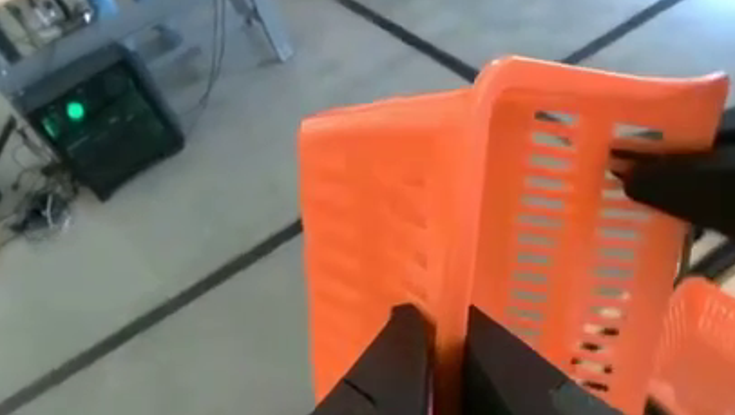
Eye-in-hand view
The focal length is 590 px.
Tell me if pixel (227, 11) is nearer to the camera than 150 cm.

no

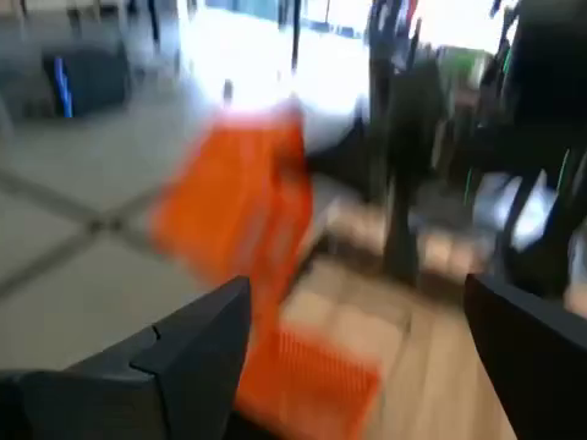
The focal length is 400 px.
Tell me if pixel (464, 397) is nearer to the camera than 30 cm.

no

